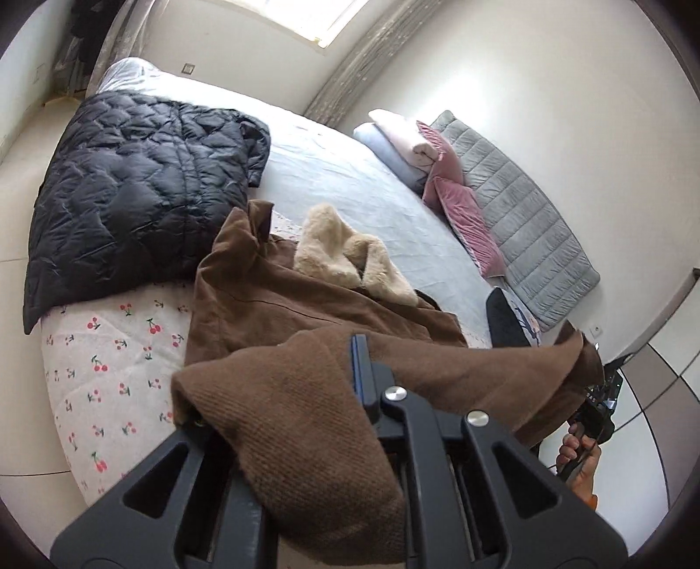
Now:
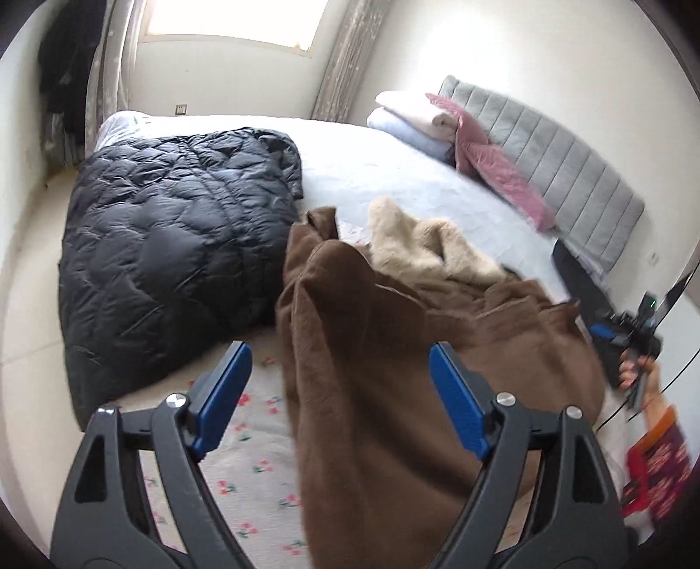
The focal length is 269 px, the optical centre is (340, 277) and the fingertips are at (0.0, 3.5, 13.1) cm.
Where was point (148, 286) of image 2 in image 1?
[111, 224]
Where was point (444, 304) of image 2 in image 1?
[340, 309]
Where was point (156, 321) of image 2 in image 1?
[110, 252]
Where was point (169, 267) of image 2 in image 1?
[130, 214]
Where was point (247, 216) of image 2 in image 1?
[201, 191]
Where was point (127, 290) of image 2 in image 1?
[94, 223]
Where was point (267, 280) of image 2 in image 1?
[201, 245]
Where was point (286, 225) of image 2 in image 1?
[230, 206]
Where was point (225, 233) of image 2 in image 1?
[179, 200]
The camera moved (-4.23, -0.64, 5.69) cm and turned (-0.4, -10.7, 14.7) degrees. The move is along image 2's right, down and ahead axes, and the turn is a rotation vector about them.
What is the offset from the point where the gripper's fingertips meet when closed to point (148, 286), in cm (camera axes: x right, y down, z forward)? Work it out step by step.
In image 1: (111, 224)
Lens distortion: too large to triangulate
Estimated depth ~ 16.8 cm
Right of the camera ~ -14.7 cm
Down from the camera ~ 0.6 cm
Offset = (right, down, depth) - fingertips = (-14.7, 0.6, 16.8) - (0.0, 3.5, 13.1) = (-14.7, -2.9, 3.7) cm
Between the fingers? no
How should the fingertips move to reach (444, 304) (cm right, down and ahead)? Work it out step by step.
In image 1: (340, 309)
Lens distortion: too large to triangulate
Estimated depth ~ 32.2 cm
Right of the camera ~ 13.2 cm
Down from the camera ~ 3.4 cm
Offset = (right, down, depth) - fingertips = (13.2, 3.4, 32.2) - (0.0, 3.5, 13.1) = (13.2, -0.1, 19.1) cm
Between the fingers? no
